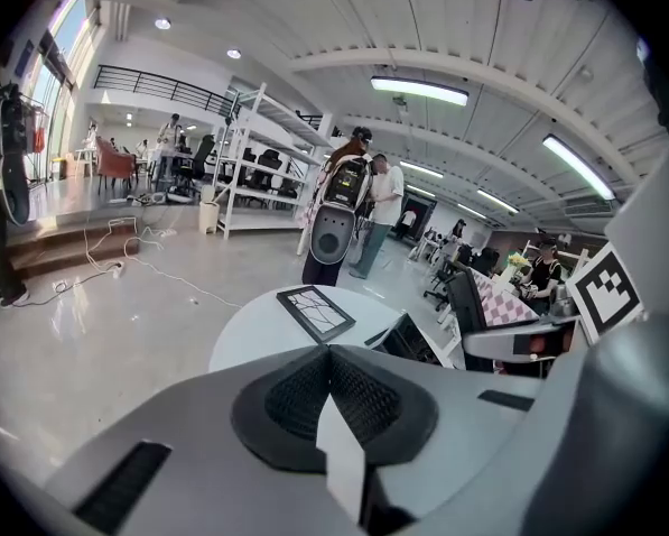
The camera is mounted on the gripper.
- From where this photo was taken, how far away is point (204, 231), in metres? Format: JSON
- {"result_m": 1.93}
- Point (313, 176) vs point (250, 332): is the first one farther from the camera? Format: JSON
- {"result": true}
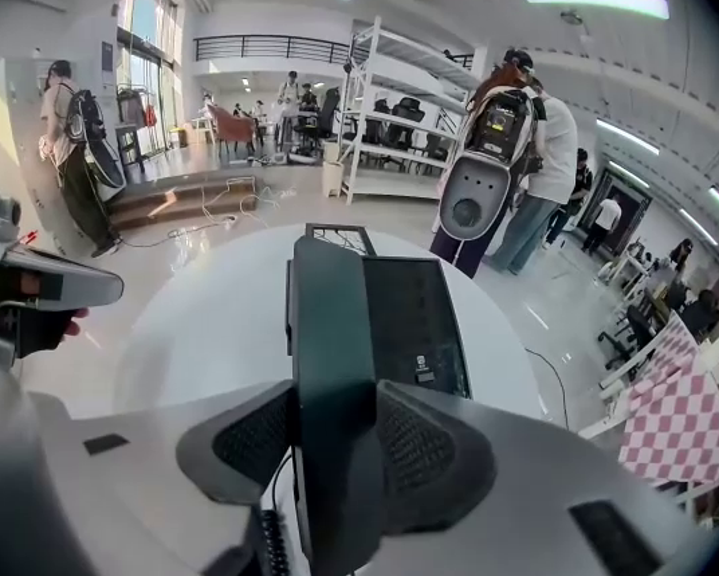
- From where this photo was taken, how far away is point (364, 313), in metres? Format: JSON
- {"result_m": 0.10}
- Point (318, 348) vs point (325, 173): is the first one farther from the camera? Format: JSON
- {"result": false}
